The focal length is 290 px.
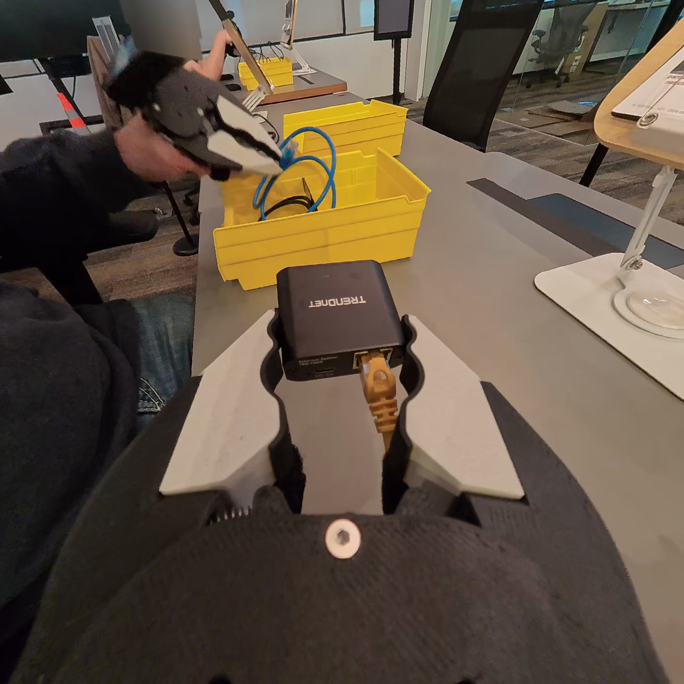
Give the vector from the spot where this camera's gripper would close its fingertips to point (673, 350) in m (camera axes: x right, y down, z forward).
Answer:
(0.346, 0.024, 0.147)

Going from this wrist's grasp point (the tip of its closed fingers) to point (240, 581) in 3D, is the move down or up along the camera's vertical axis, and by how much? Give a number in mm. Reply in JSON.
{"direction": "down", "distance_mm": 52}

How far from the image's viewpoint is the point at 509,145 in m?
2.727

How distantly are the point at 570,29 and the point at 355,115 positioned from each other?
5479 millimetres

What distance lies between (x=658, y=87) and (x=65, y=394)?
0.594m

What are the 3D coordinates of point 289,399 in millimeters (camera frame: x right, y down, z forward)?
(-55, 60, 300)

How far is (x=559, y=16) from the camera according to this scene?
12.341 ft

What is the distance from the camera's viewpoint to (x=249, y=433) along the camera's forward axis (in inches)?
2.86

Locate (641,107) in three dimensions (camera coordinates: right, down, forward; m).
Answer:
(0.287, -0.225, 0.276)

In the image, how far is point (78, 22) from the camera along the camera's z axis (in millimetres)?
2318

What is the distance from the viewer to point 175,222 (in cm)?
222.5

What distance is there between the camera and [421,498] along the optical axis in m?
0.059

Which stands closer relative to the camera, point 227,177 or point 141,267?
point 227,177

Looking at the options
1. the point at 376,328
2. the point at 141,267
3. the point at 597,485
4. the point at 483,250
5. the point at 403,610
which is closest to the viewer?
the point at 403,610

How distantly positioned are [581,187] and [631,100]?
0.353 m

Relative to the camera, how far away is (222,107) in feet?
1.080

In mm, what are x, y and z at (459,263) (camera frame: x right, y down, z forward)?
(178, -120, 436)

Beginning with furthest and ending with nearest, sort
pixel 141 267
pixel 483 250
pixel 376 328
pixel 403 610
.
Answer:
pixel 141 267
pixel 483 250
pixel 376 328
pixel 403 610

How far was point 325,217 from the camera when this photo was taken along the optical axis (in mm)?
364

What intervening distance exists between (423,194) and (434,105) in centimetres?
129.4

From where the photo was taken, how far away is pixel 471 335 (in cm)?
34.0

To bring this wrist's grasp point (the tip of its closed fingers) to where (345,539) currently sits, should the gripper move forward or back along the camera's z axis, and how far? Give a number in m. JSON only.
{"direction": "back", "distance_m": 0.100}

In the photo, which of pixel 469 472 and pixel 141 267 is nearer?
pixel 469 472

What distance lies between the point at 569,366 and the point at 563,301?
103mm

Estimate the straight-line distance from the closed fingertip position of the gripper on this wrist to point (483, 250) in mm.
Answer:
396

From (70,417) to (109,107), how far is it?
225.4 centimetres

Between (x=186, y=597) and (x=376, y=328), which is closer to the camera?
(x=186, y=597)
